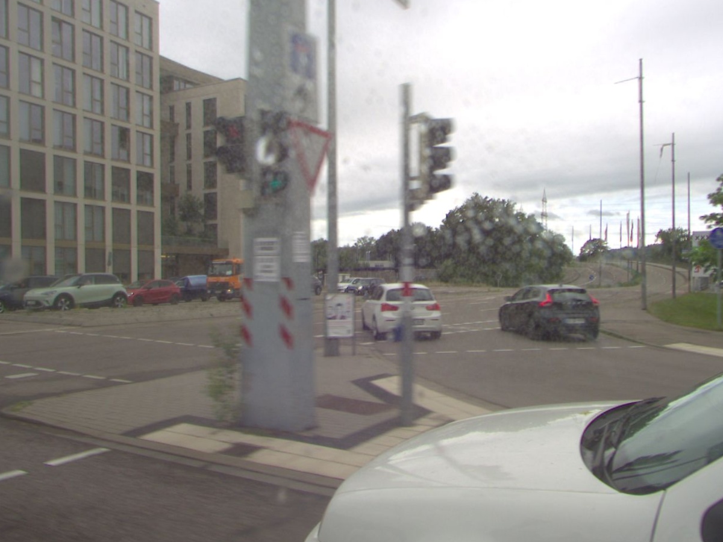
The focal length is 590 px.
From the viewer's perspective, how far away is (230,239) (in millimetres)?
68072

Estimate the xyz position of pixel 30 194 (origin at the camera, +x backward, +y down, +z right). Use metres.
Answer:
(-45.56, -5.57, -25.28)

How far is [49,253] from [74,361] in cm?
4076

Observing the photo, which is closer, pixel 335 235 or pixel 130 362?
pixel 130 362

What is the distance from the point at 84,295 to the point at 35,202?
2614 cm

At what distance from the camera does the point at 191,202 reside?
6574 centimetres

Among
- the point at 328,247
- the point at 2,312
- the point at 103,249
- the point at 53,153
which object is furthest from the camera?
the point at 103,249

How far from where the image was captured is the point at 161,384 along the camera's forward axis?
28.2 ft

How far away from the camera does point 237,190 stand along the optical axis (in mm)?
67682

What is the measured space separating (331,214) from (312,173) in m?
6.04

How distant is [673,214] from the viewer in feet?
136

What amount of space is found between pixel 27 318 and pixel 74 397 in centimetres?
1423

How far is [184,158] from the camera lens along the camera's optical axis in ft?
235

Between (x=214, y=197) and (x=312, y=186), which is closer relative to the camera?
(x=312, y=186)

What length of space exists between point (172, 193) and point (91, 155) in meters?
20.6

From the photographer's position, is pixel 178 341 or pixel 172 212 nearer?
pixel 178 341

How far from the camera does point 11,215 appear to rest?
4449 centimetres

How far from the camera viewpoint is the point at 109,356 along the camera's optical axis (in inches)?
472

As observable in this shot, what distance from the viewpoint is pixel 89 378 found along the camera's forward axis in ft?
30.7

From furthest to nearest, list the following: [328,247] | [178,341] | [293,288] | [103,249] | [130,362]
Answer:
[103,249] → [178,341] → [328,247] → [130,362] → [293,288]

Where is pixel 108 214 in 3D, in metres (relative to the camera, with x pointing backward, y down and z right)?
(-51.75, -4.74, -21.95)

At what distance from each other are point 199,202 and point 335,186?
61309 mm

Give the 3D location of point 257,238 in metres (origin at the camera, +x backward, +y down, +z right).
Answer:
(-69.91, -3.68, -12.31)
